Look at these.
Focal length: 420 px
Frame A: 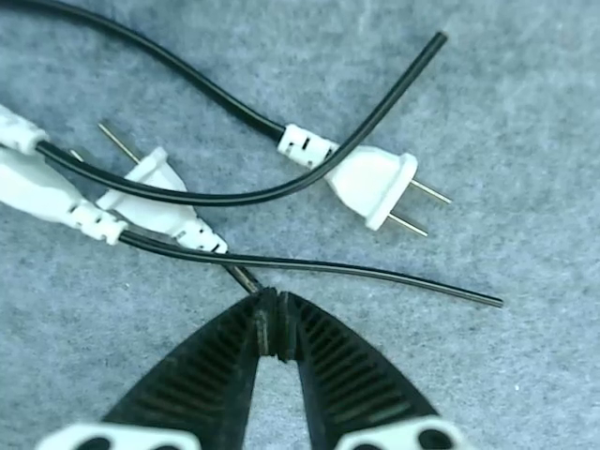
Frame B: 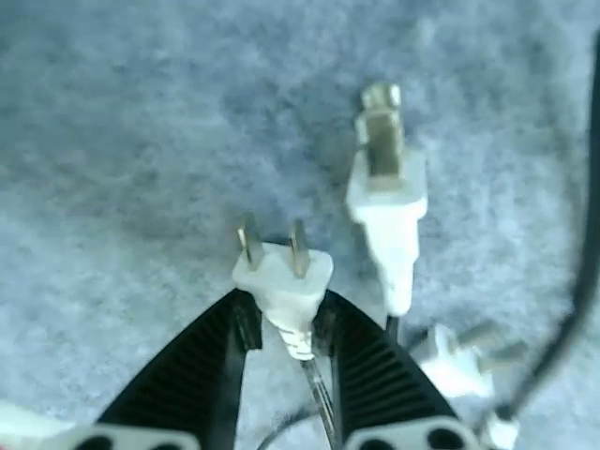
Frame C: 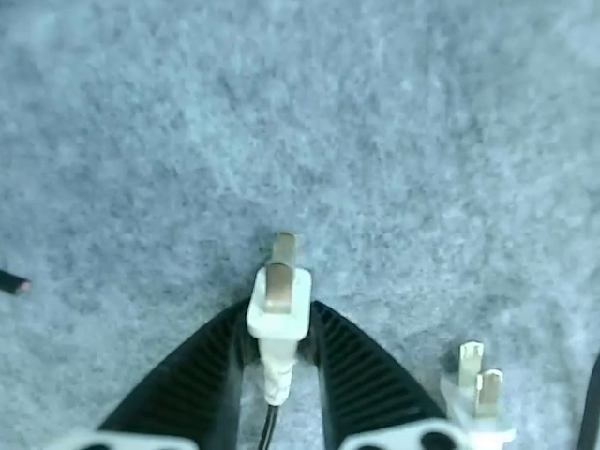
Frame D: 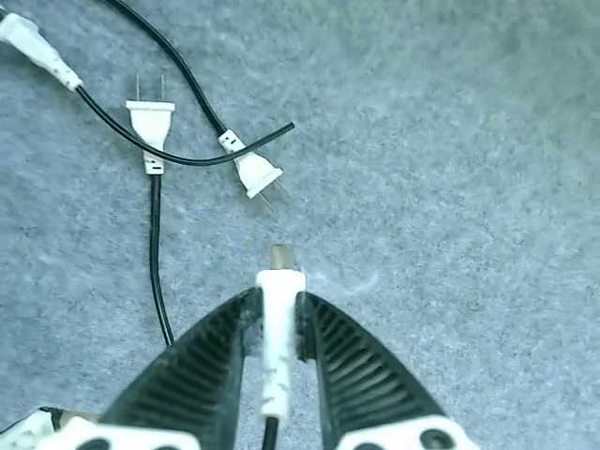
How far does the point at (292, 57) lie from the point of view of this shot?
Approx. 9.6in.
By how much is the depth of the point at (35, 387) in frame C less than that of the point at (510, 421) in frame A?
2.1in.
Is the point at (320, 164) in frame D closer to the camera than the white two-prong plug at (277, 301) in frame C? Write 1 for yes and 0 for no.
0
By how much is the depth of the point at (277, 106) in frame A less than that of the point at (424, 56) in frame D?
5.2in.
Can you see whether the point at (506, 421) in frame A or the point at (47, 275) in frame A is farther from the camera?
The point at (506, 421) in frame A.
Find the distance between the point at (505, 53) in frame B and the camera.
Approx. 3.3in.
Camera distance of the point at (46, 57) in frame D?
Approx. 8.1in.
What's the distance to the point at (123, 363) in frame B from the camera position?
Approx. 6.8in.
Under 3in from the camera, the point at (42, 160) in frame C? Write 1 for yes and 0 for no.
0
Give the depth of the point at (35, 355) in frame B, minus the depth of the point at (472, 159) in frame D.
-3.8in.
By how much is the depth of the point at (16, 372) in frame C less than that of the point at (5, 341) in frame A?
1.6in.
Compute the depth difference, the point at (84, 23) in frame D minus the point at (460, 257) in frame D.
Approx. -2.8in.
